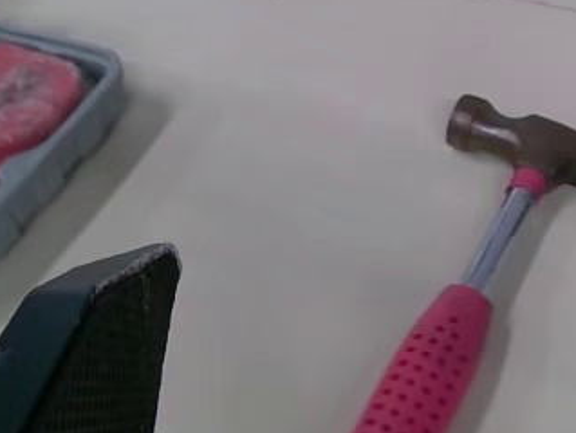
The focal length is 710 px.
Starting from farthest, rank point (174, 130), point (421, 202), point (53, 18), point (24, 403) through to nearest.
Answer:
point (53, 18) → point (174, 130) → point (421, 202) → point (24, 403)

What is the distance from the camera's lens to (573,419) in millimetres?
172

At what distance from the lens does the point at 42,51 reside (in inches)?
11.05

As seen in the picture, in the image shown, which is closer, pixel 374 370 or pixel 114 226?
pixel 374 370

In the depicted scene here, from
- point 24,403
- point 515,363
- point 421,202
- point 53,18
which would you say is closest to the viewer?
point 24,403

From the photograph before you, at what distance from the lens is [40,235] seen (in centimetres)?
23.7

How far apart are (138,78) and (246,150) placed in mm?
65

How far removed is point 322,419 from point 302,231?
64 millimetres

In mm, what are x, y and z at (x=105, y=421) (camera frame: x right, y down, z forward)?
(-19, 21, 75)

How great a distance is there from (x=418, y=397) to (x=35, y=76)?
181 mm

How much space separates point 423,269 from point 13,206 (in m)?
0.131

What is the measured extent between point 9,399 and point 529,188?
0.591ft

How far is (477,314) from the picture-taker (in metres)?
0.186

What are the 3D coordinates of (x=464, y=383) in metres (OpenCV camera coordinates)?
(0.045, 0.042, 0.176)

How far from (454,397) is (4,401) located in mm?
131

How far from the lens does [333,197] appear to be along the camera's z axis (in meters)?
0.233

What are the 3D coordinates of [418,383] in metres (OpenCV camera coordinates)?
(0.032, 0.041, 0.173)

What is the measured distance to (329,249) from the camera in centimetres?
21.9

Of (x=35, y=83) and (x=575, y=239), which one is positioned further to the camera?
(x=35, y=83)

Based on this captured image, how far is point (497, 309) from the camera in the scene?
0.639ft

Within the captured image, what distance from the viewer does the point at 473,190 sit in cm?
22.7

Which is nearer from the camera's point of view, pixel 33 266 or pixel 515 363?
pixel 515 363

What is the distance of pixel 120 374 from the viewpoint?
79mm
